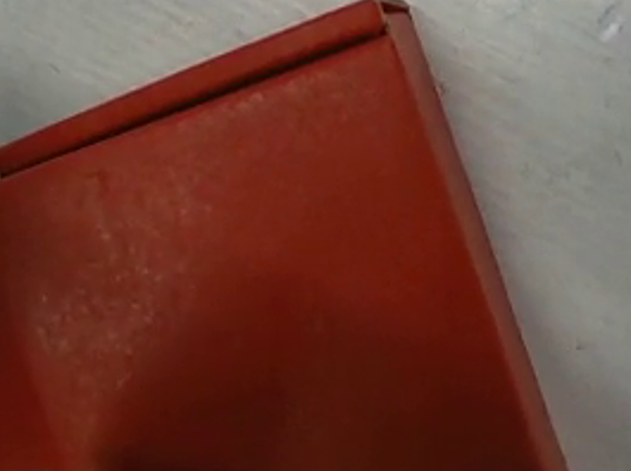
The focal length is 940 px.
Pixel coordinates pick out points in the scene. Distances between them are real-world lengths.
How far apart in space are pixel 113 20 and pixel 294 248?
6.2 cm

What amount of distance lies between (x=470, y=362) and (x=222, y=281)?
42mm

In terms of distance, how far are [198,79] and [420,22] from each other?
39mm

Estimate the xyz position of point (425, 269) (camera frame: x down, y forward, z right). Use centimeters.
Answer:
(0.5, 14.7, 1.7)

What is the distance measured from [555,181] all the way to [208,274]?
0.060 metres

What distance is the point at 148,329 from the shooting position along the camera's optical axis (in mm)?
160

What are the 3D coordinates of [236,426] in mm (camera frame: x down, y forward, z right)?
(32, 160, -13)

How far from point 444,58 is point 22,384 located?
0.309ft

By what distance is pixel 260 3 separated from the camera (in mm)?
167

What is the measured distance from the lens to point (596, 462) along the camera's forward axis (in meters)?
0.167

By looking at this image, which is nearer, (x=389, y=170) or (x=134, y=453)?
(x=389, y=170)

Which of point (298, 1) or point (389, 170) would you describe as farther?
point (298, 1)

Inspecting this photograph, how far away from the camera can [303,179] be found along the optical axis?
0.148 m

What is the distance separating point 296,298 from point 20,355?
0.053 metres

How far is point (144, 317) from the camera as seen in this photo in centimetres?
16.0

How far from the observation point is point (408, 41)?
0.152 metres

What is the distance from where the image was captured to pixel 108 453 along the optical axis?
167 mm

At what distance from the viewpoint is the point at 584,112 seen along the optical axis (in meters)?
0.155

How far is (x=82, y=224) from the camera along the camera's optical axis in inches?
6.24

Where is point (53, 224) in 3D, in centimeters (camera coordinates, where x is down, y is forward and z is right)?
(-0.2, 16.0, -4.5)
